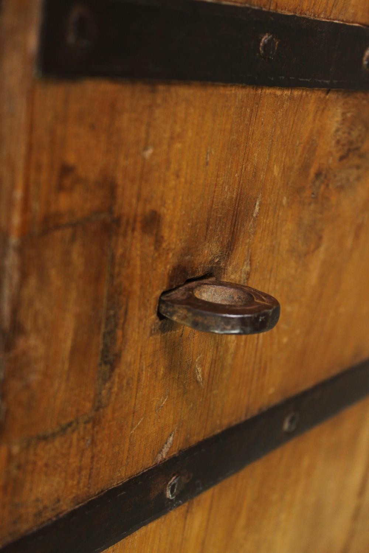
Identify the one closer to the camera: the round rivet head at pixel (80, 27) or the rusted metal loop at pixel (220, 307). The round rivet head, I think.
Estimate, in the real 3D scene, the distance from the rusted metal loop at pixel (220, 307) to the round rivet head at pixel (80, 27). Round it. approx 4 inches
